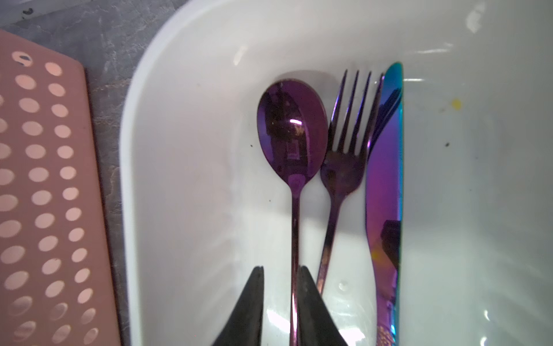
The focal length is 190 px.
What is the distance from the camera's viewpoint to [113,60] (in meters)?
0.159

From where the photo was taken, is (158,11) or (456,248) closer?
(456,248)

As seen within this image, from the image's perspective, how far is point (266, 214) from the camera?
0.126 meters

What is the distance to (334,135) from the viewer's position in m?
0.105

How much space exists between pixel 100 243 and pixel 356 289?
0.202 m

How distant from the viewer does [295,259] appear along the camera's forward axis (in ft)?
0.392

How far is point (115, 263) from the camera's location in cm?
17.0

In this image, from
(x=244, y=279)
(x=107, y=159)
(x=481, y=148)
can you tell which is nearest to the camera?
(x=481, y=148)

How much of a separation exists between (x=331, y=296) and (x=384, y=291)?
0.030 metres

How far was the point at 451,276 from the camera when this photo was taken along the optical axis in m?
0.098

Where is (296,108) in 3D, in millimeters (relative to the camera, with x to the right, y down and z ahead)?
(8, -26, 94)

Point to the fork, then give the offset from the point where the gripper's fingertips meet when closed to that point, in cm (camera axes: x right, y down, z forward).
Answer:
(344, 168), offset (3.6, -5.0, 1.0)

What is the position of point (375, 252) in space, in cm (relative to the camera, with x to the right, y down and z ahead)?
(5.2, 4.4, 10.5)

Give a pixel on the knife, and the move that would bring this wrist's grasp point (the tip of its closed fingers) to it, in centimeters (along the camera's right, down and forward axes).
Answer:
(384, 185), offset (5.5, -4.1, 0.5)

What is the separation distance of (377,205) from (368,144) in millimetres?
31

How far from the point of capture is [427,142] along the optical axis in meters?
0.099

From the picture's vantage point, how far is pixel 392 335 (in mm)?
106

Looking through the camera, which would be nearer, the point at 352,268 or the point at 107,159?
the point at 352,268

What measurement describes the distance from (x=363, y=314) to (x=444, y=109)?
0.372 ft

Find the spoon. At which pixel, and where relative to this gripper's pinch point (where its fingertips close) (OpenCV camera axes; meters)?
(291, 125), offset (0.007, -0.069, 0.001)
